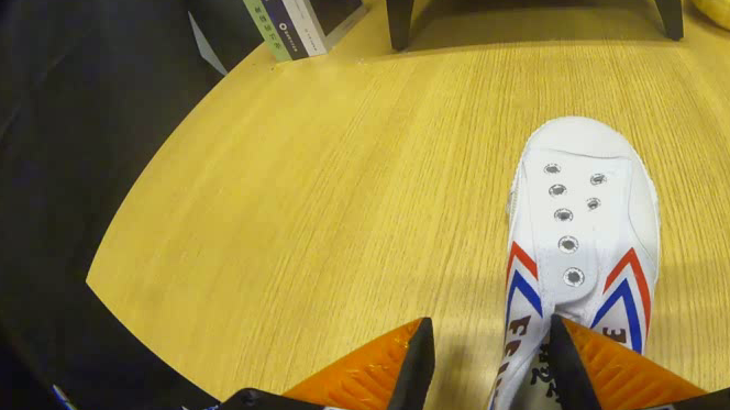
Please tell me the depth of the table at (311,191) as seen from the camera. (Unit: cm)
29.5 cm
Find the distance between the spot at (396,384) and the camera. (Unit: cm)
10.0 cm
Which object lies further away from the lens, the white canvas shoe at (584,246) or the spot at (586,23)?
the spot at (586,23)
